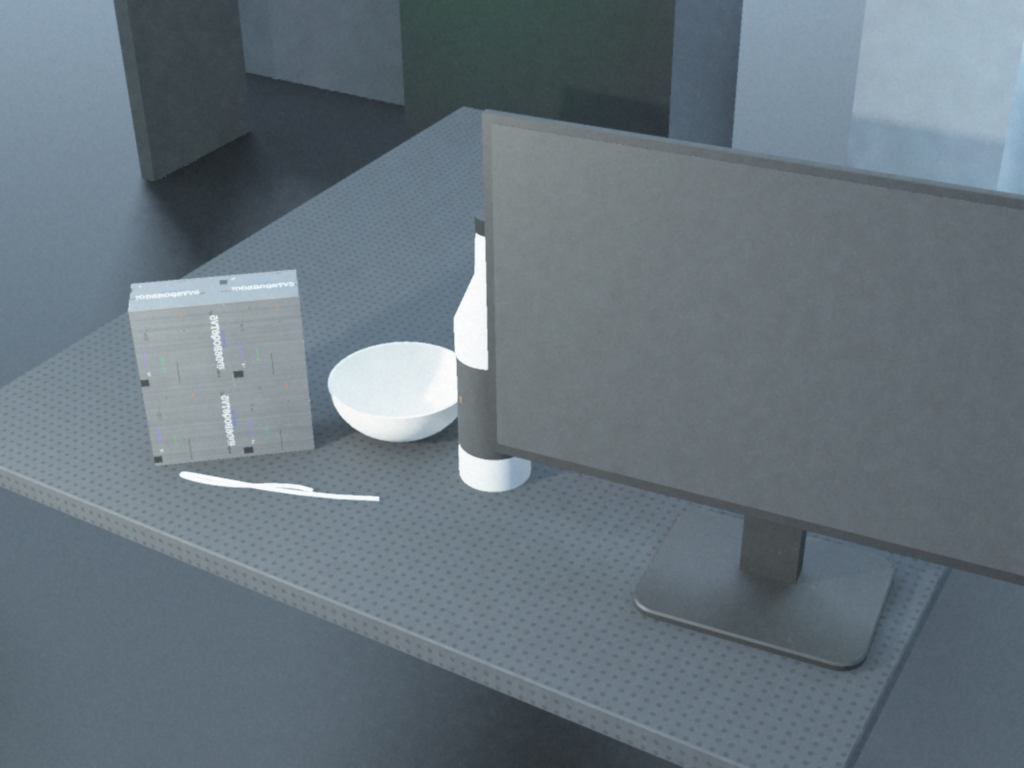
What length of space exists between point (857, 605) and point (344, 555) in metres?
0.494

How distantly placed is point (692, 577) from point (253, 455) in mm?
504

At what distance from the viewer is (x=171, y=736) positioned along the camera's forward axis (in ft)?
7.022

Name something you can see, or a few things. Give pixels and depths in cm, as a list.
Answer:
- bowl (396,390): 164.4 cm

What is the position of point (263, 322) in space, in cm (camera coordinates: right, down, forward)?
(-25.6, -6.3, 147.1)

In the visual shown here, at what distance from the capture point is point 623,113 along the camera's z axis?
2.771m

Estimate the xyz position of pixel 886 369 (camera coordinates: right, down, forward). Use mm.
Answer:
(311, -12, 1185)

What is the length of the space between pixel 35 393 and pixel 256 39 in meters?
3.029

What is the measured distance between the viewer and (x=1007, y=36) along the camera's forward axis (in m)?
2.685

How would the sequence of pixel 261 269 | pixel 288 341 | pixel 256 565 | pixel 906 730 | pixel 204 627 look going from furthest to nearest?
pixel 204 627 > pixel 906 730 > pixel 261 269 > pixel 288 341 > pixel 256 565

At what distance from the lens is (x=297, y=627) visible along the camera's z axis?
2.343m

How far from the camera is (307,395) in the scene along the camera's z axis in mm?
1526

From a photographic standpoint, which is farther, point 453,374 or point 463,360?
point 453,374

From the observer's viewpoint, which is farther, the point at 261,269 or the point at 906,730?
the point at 906,730

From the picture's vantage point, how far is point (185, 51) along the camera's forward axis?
382.3 centimetres

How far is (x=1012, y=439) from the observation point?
3.831ft

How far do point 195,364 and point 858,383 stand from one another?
68.1cm

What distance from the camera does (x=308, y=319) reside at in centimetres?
181.0
